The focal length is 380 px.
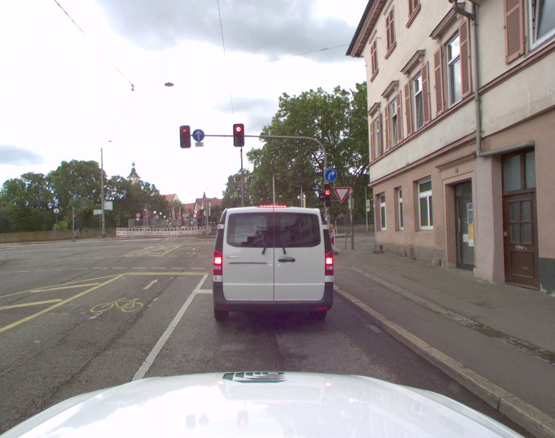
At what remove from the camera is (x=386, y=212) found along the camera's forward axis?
1768cm

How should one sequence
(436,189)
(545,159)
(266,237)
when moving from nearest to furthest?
(266,237)
(545,159)
(436,189)

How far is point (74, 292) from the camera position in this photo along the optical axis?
8.44 metres

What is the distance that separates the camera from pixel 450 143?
11.2 metres

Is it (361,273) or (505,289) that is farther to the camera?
(361,273)

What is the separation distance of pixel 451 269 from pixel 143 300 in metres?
8.93

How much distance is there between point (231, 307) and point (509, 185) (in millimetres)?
7529

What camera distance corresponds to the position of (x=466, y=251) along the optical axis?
1187 centimetres

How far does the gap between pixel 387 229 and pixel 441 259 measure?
5.46 meters

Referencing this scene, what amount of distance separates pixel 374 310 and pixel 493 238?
4.78 m

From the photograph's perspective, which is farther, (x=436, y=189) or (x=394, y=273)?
(x=436, y=189)

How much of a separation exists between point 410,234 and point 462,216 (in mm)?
3235

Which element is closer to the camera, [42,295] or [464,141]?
[42,295]

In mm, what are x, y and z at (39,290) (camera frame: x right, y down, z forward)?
(-5885, 1738, 8737)

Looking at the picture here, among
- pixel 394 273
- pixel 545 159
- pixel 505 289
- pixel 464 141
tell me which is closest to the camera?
pixel 545 159

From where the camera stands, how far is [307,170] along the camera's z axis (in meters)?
42.0

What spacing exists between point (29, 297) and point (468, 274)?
35.6 ft

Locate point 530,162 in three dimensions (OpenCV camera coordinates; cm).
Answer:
(538, -119, 861)

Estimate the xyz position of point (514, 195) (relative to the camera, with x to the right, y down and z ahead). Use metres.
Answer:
(5.38, -0.51, 9.16)

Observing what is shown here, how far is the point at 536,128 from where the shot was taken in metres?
8.08

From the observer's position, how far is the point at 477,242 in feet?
33.1

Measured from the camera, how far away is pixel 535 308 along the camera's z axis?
677 cm

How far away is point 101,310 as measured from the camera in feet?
22.1
